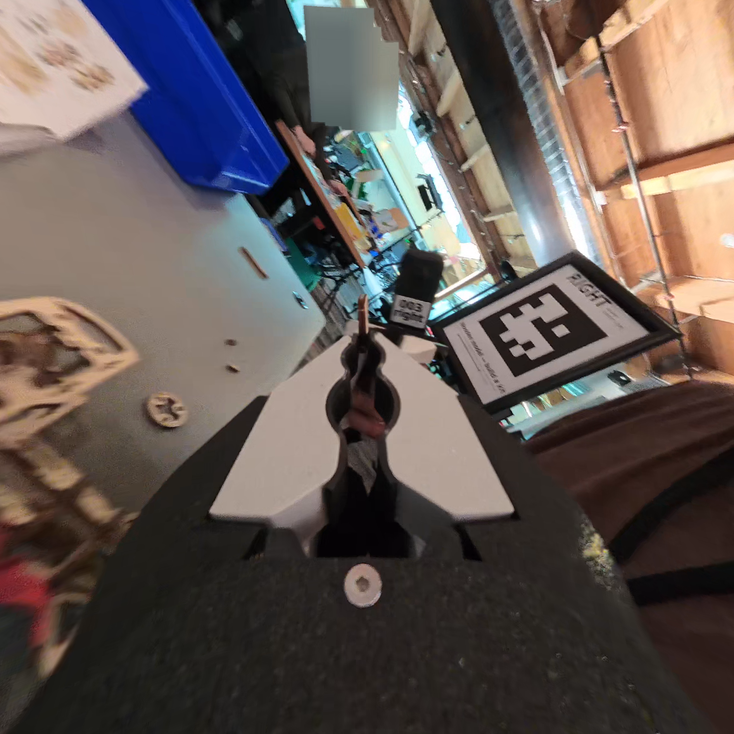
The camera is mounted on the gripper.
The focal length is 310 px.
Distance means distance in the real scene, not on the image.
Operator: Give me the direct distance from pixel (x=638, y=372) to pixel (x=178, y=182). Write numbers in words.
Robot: two hundred twenty-three inches
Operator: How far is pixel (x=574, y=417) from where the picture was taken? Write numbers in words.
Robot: fifteen inches
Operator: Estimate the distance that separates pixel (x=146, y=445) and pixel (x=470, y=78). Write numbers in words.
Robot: one hundred eighty-five inches
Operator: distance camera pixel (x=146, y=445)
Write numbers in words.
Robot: seven inches
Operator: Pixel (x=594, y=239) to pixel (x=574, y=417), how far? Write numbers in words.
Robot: one hundred fifty-three inches
